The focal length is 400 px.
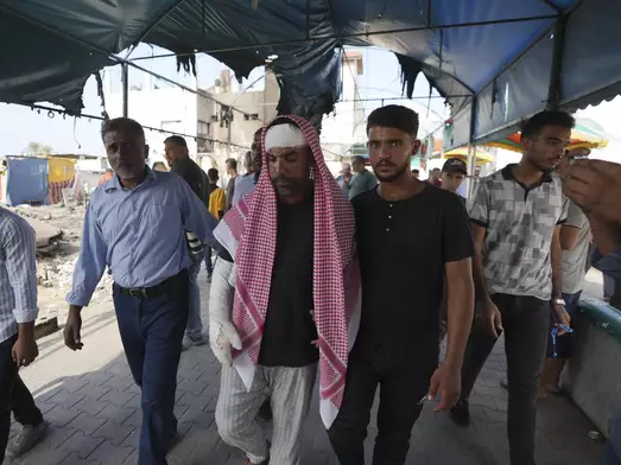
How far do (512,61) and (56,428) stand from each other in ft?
17.6

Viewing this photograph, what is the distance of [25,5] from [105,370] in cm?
304

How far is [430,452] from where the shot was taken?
8.60 feet

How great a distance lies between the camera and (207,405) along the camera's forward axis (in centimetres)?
307

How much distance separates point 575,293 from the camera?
3.25 metres

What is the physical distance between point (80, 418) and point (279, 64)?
4.60 m

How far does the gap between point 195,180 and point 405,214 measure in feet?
9.52

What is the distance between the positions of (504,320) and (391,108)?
1.43 m

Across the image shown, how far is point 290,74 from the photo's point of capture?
5.61 m

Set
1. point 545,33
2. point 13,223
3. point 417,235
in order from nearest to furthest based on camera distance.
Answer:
point 417,235 → point 13,223 → point 545,33

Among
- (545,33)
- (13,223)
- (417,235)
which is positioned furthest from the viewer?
(545,33)

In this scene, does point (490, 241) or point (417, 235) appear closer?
point (417, 235)

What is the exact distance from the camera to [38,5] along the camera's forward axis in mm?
2770

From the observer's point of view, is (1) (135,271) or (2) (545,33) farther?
(2) (545,33)

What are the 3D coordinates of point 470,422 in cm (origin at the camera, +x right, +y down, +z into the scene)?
(115, 138, 295)

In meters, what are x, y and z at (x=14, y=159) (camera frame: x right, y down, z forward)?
(-13.57, -3.35, 17.34)

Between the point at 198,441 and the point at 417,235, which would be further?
the point at 198,441

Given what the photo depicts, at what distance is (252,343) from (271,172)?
2.46ft

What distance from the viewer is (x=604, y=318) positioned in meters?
3.06

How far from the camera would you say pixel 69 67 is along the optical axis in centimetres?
343

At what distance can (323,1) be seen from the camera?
4136mm

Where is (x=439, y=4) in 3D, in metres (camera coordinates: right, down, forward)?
(1.20, -2.14, 3.82)

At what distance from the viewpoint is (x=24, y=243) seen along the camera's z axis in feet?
6.59
